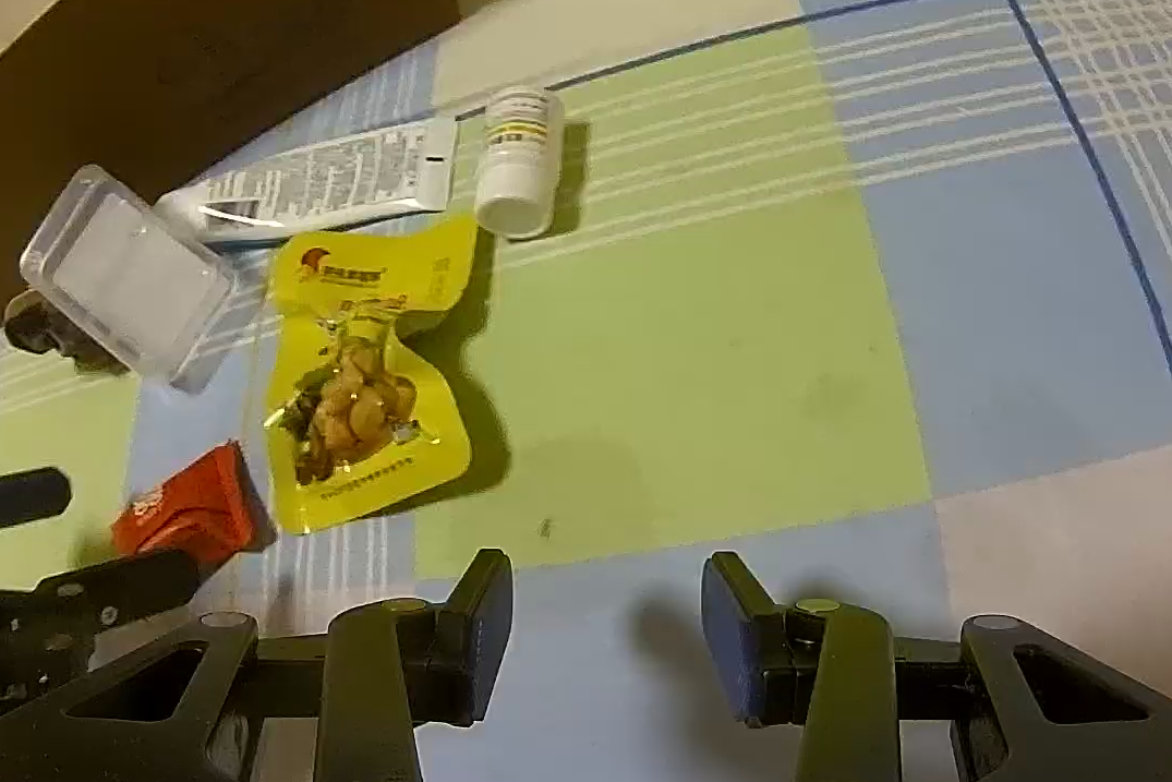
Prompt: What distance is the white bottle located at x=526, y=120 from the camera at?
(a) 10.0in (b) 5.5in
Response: (a)

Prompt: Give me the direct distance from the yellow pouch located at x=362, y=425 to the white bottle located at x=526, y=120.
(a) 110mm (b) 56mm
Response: (a)

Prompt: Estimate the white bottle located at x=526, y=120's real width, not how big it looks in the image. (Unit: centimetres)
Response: 2.5cm

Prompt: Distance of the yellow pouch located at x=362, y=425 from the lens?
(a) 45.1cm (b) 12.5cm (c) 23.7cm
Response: (c)

